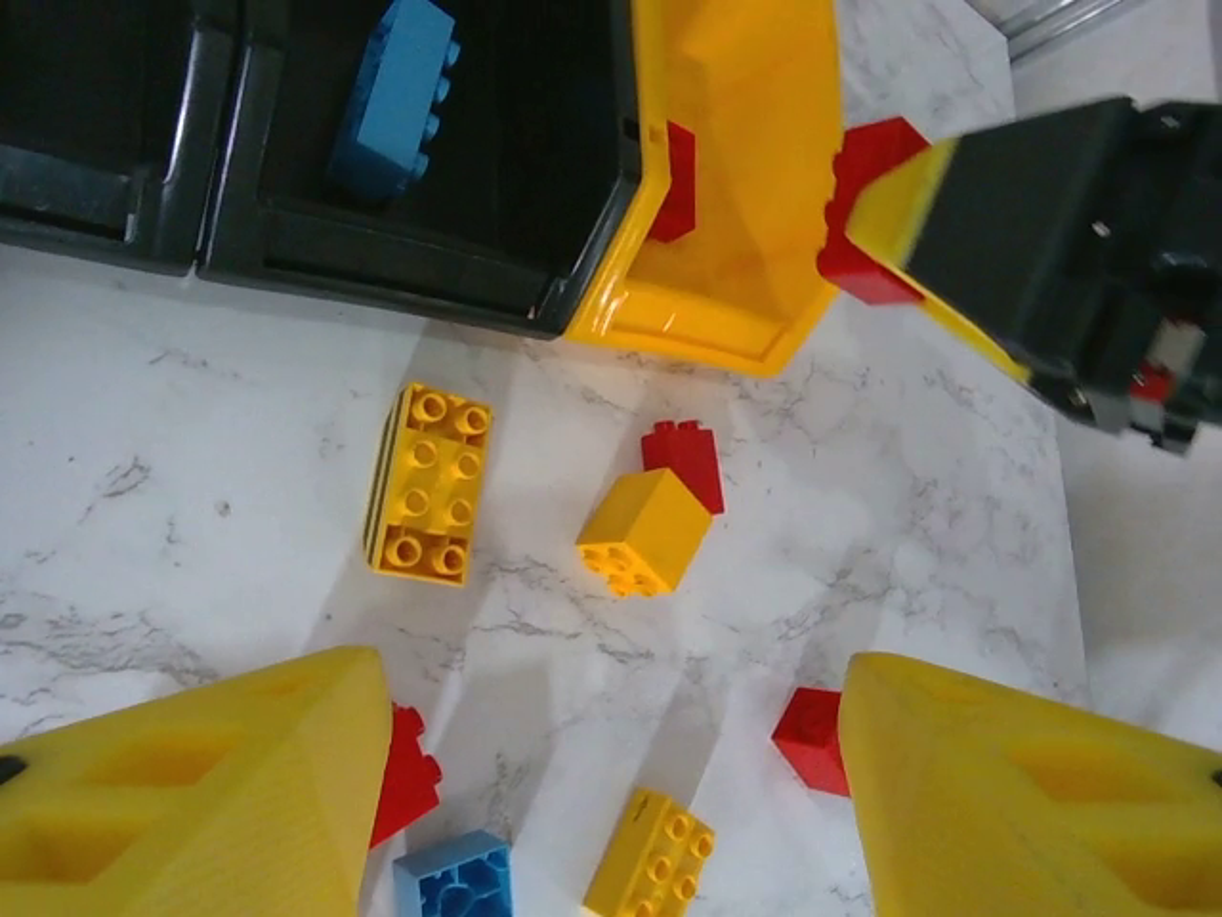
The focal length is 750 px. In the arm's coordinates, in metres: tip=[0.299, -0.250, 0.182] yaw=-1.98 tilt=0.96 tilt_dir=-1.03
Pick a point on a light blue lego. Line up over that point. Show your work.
Light blue lego: pixel (455, 877)
Spot straight below the gripper: (259, 640)
Error right in the image: about 0.061 m
Error up in the image: about -0.073 m
Image right, in the arm's axes = (cos(yaw), sin(yaw)) = (cos(-1.98), sin(-1.98)) = (-0.398, -0.917)
Image up, in the arm's axes = (-sin(yaw), cos(yaw)) = (0.917, -0.398)
Move = error right * image right + error up * image up = 0.061 * (-0.398, -0.917) + (-0.073) * (0.917, -0.398) = (-0.091, -0.027) m
Target = tip + move = (0.299, -0.250) + (-0.091, -0.027) = (0.208, -0.277) m
Length of the move = sqrt((-0.091)^2 + (-0.027)^2) = 0.095 m
Already lined up (within 0.02 m)? 0.095 >= 0.02, so no
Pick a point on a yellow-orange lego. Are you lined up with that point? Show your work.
Yellow-orange lego: pixel (434, 438)
Spot straight below the gripper: (259, 640)
Error right in the image: about 0.043 m
Error up in the image: about 0.066 m
Image right, in the arm's axes = (cos(yaw), sin(yaw)) = (cos(-1.98), sin(-1.98)) = (-0.398, -0.917)
Image up, in the arm's axes = (-sin(yaw), cos(yaw)) = (0.917, -0.398)
Move = error right * image right + error up * image up = 0.043 * (-0.398, -0.917) + 0.066 * (0.917, -0.398) = (0.043, -0.066) m
Target = tip + move = (0.299, -0.250) + (0.043, -0.066) = (0.342, -0.316) m
Length of the move = sqrt(0.043^2 + (-0.066)^2) = 0.079 m
Lined up (within 0.02 m)? 0.079 >= 0.02, so no
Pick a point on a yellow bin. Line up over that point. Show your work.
Yellow bin: pixel (745, 75)
Spot straight below the gripper: (259, 640)
Error right in the image: about 0.183 m
Error up in the image: about 0.265 m
Image right, in the arm's axes = (cos(yaw), sin(yaw)) = (cos(-1.98), sin(-1.98)) = (-0.398, -0.917)
Image up, in the arm's axes = (-sin(yaw), cos(yaw)) = (0.917, -0.398)
Move = error right * image right + error up * image up = 0.183 * (-0.398, -0.917) + 0.265 * (0.917, -0.398) = (0.170, -0.273) m
Target = tip + move = (0.299, -0.250) + (0.170, -0.273) = (0.469, -0.523) m
Length of the move = sqrt(0.170^2 + (-0.273)^2) = 0.322 m
Already lined up (within 0.02 m)? 0.322 >= 0.02, so no
